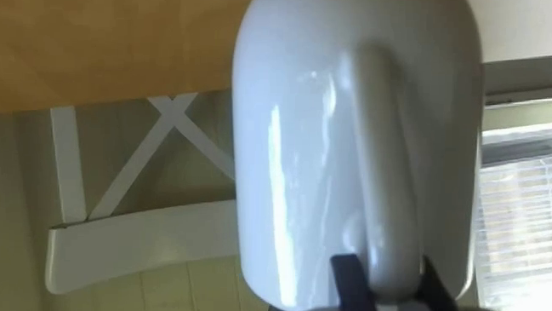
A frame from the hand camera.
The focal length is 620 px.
Q1. Estimate how far from the lens point (388, 123) is.
A1. 16.0 cm

Q2. Estimate how far from the lens point (129, 202) is.
A2. 92.2 cm

Q3. Estimate how far from the lens point (282, 4) is.
A3. 17.8 cm

Q4. Estimate how far from the lens point (360, 19) is.
A4. 16.9 cm

Q5. Estimate how far from the lens point (6, 297) is.
A5. 100.2 cm

Q6. Estimate how far from the lens point (531, 98) is.
A6. 114.1 cm

Q7. I'm wondering how far point (531, 98) is from point (129, 202).
A7. 73.1 cm

Q8. Along the viewing direction, how far away is point (136, 181)?
A8. 92.4 cm

